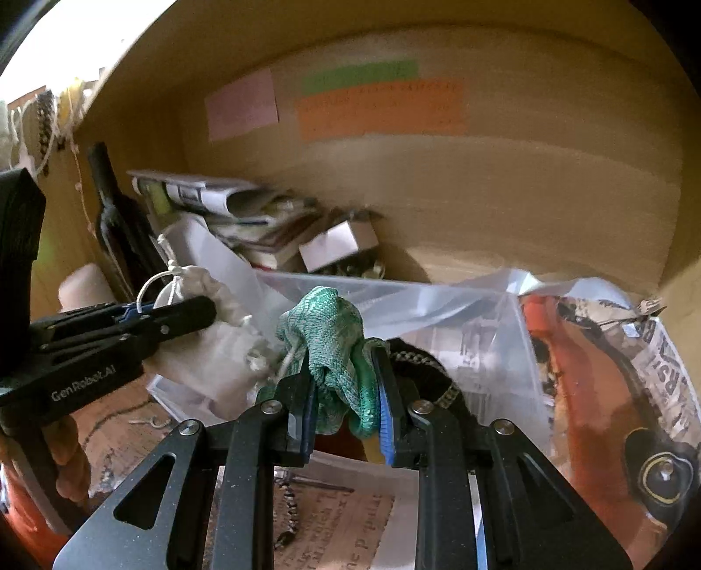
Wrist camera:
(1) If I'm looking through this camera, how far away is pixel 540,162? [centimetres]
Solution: About 21.0 centimetres.
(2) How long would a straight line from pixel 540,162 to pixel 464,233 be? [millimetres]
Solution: About 131 millimetres.
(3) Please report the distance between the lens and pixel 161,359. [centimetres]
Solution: About 11.6 centimetres.
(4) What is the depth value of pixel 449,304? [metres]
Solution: About 0.274 metres.
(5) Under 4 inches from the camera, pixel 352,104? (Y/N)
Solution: N.
